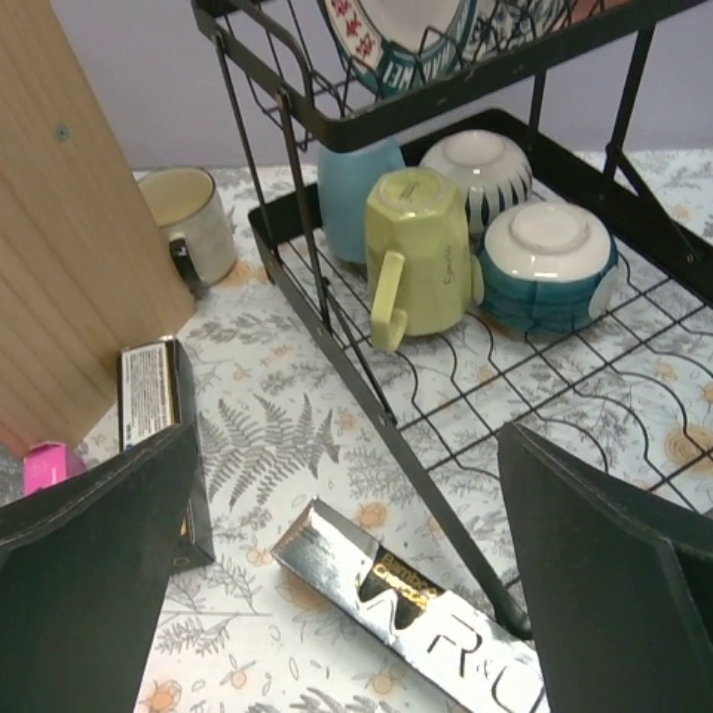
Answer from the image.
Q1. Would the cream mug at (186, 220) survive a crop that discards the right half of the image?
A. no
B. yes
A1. B

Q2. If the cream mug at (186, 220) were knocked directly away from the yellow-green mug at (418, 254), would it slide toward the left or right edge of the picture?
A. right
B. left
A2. B

